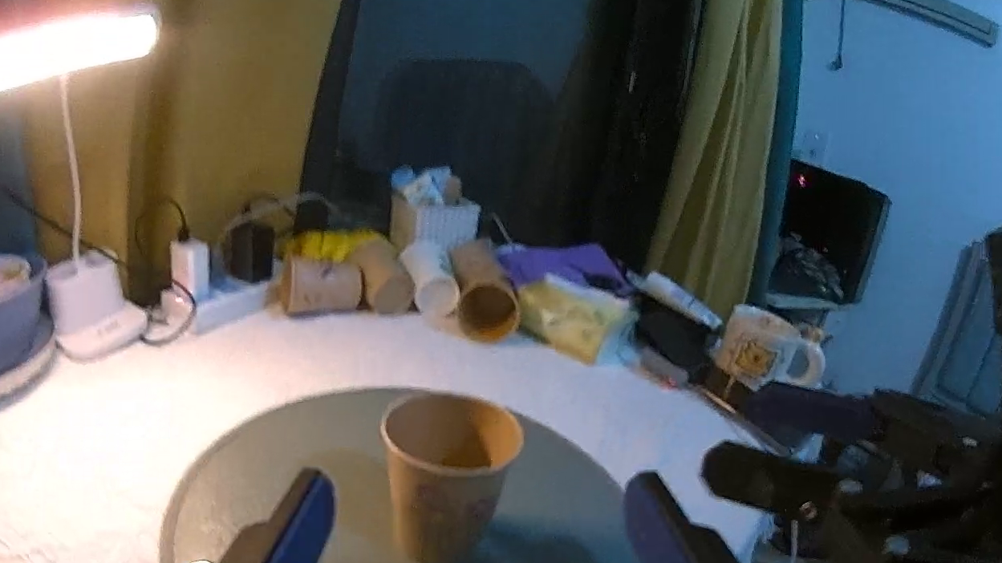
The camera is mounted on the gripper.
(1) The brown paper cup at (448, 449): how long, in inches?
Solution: 3.8
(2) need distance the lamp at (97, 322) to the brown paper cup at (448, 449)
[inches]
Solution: 16.0
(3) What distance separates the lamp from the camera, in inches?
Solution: 15.9
